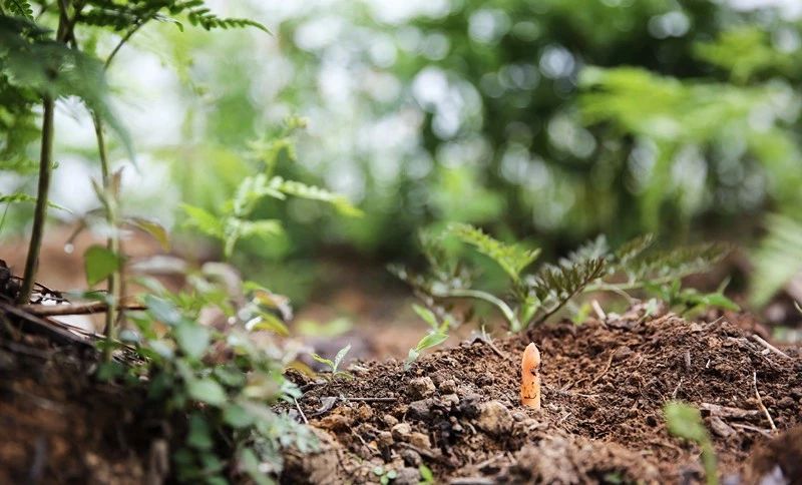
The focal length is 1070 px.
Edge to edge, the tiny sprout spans 1.2 cm.
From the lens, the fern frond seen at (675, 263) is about 80.7 cm away.
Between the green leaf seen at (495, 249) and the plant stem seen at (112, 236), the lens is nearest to the plant stem.
